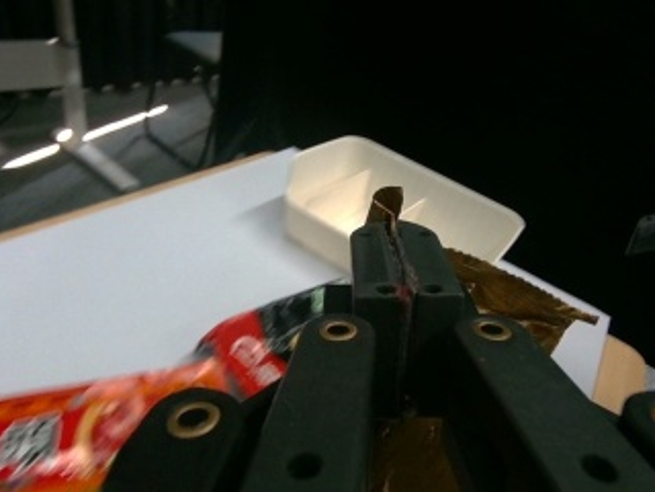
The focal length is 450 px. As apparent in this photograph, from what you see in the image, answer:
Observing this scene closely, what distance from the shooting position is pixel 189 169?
183.6cm

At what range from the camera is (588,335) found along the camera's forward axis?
48.1 centimetres

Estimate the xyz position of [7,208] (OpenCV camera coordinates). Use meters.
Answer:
(-0.994, -0.118, 1.420)

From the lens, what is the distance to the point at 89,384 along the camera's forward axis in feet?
0.99

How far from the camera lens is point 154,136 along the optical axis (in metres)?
1.99

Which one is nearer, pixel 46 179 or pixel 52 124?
pixel 46 179

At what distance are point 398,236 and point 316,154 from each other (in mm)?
410

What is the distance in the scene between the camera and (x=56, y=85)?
161.1 centimetres

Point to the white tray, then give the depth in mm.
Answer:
(344, 193), 524 mm

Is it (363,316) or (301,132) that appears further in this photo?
(301,132)

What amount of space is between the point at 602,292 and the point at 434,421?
1.13 m

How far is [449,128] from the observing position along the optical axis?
3.798 feet

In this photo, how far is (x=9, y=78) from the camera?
1.49 metres

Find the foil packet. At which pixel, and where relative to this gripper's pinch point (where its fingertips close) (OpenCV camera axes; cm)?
[512, 296], offset (3.9, 0.7, 1.3)

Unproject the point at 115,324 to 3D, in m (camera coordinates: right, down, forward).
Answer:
(-0.170, 0.063, 0.364)

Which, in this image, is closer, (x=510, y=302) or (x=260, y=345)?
(x=510, y=302)

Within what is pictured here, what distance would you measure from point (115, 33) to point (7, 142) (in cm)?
77.6

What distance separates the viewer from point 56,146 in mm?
1767

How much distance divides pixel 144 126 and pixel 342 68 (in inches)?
43.53
